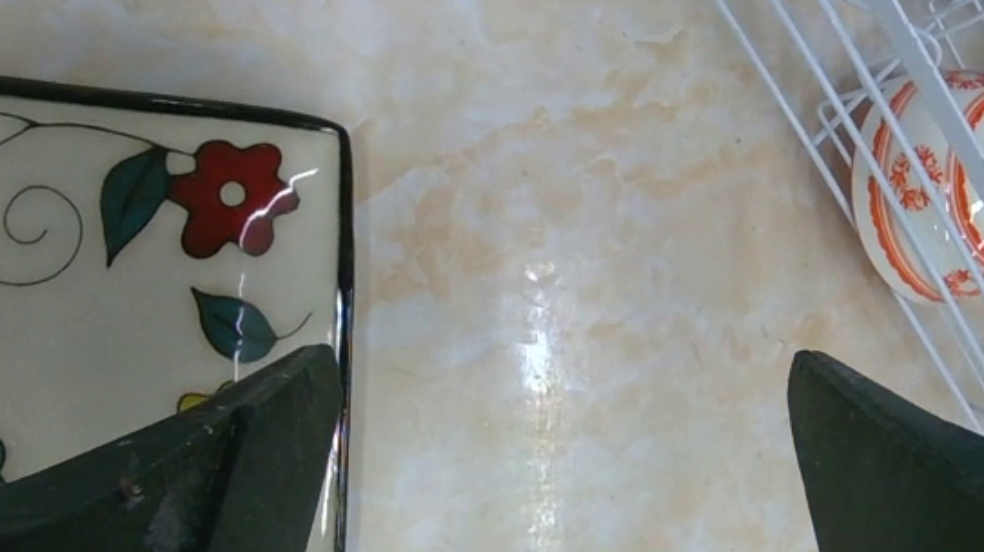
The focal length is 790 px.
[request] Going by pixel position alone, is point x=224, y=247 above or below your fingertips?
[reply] above
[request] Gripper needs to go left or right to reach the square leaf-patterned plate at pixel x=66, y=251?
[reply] left
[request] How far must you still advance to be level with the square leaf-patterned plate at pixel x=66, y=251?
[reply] 8.3 centimetres
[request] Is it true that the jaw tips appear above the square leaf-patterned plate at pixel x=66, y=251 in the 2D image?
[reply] no
